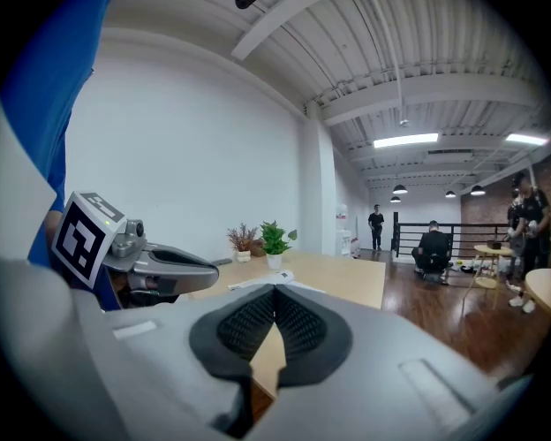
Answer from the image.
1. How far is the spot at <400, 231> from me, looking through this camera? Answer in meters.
2.65 m.
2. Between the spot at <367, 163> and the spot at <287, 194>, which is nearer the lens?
The spot at <287, 194>.
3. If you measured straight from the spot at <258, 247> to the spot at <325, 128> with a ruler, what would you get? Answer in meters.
2.16 m.
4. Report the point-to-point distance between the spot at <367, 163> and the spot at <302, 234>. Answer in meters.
4.27 m.
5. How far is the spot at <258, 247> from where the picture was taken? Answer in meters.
1.07 m.
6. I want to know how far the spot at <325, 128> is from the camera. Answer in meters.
1.87 m.
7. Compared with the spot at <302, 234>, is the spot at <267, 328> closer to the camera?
Yes.
